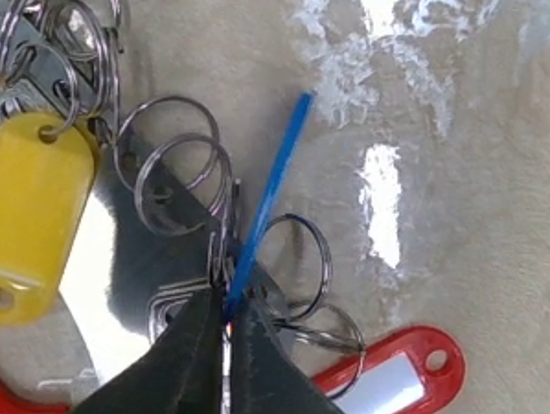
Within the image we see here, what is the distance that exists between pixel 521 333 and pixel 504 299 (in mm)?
11

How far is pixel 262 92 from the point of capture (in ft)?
0.499

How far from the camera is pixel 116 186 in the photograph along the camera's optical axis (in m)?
0.154

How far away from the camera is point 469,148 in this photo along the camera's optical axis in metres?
0.160

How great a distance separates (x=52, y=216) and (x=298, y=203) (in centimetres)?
5.3

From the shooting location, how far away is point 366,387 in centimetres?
17.2

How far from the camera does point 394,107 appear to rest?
15.6cm

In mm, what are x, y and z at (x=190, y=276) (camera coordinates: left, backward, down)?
(19, -162, 16)

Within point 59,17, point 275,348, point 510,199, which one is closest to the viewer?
point 275,348

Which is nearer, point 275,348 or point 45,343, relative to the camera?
point 275,348

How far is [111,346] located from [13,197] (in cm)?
4.3

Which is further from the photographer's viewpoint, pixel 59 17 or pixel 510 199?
pixel 510 199

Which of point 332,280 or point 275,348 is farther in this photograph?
point 332,280

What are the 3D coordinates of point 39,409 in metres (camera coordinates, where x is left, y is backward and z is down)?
(0.055, -0.168, 0.047)

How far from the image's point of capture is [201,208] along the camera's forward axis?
0.157 metres

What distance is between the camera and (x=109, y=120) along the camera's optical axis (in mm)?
148

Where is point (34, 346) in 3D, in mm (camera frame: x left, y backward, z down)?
(56, -165, 32)

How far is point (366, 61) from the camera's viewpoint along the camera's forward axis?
15.2cm

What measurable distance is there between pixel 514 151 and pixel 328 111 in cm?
4.3

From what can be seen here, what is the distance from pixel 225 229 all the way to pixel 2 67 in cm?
5.7

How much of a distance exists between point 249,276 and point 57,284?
42mm

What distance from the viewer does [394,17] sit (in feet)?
0.492

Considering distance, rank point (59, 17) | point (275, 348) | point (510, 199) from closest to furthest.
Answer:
point (275, 348)
point (59, 17)
point (510, 199)
